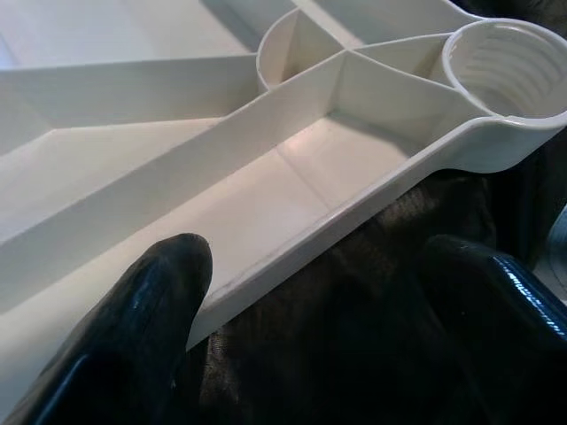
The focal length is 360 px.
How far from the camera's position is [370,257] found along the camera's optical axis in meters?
0.131

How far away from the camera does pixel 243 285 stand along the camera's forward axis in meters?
0.097

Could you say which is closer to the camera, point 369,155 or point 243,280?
point 243,280

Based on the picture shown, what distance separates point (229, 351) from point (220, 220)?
5.1cm

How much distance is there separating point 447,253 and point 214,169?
9.2cm

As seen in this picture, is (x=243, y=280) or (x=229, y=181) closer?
(x=243, y=280)

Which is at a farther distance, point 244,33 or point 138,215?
point 244,33

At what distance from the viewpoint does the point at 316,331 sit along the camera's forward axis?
119 millimetres

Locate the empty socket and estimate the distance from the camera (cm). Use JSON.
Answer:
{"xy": [505, 57], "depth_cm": 14.7}

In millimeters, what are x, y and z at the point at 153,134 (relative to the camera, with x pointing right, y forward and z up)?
(-60, 164, 35)

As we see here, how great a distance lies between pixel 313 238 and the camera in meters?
0.106

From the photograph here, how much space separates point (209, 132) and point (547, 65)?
133 millimetres

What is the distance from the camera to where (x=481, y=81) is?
0.156 metres

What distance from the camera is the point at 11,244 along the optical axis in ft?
0.355

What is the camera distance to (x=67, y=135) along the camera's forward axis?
164mm

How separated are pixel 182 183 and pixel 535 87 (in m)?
0.146

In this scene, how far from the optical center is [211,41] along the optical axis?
0.191 meters

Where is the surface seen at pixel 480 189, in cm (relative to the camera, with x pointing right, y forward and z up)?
(7.8, 14.3, 0.8)
